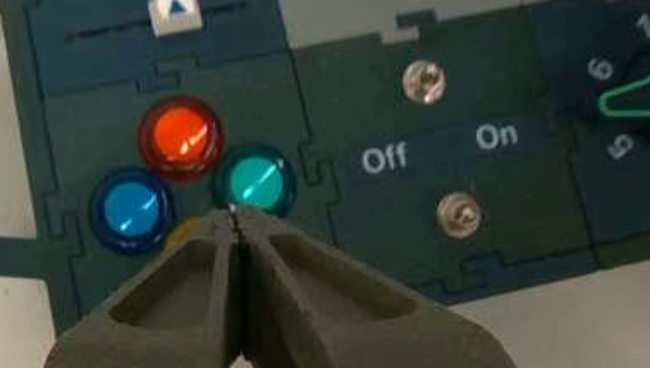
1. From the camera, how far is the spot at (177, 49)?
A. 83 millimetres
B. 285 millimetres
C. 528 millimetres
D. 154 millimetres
B
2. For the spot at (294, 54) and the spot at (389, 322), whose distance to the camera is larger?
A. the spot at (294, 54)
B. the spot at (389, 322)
A
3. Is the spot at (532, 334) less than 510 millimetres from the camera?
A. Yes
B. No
A
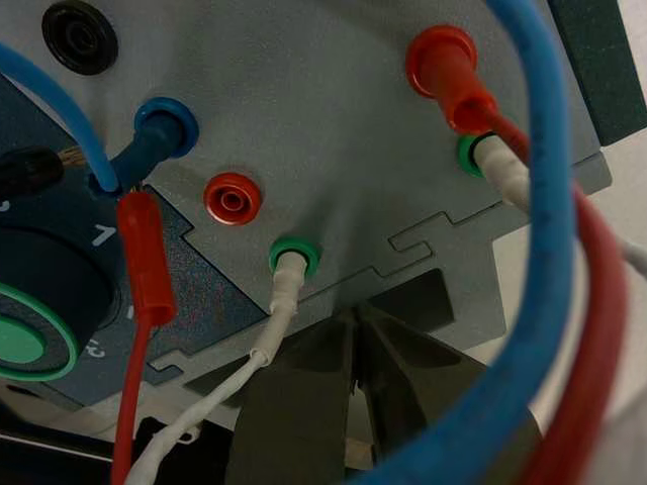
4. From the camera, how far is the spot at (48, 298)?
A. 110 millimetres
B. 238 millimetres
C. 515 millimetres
A
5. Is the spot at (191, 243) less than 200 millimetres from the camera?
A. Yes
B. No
A
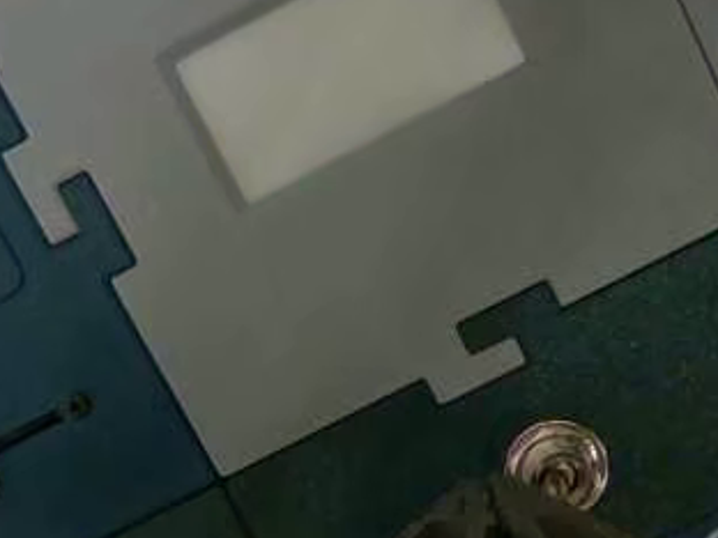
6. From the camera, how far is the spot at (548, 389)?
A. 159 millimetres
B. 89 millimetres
A
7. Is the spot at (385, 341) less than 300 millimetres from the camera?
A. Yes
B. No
A
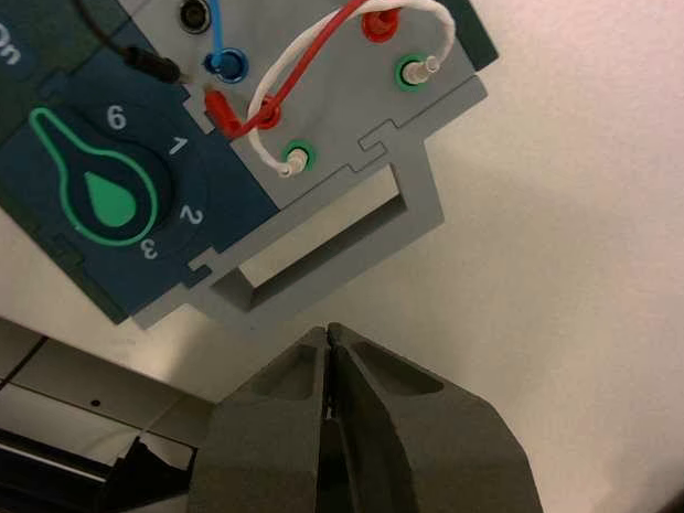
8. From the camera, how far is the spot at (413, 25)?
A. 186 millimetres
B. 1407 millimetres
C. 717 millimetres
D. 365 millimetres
A
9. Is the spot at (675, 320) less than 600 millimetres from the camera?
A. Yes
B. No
A
